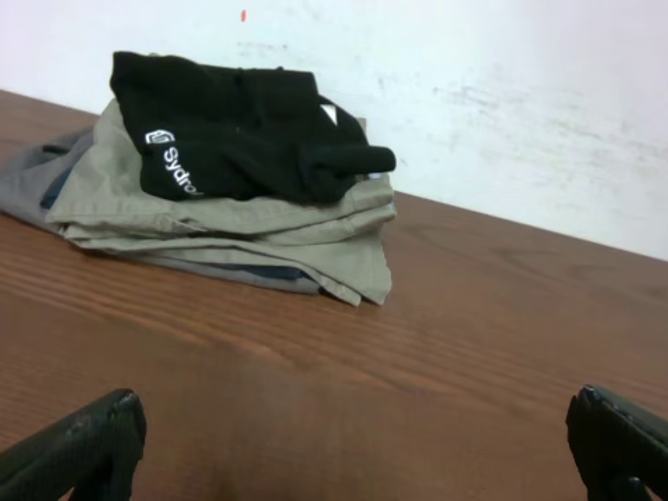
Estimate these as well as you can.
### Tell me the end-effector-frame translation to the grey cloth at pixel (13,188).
28.5 centimeters to the left, 4.3 centimeters down, 28.3 centimeters forward

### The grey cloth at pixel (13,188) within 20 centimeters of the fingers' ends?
No

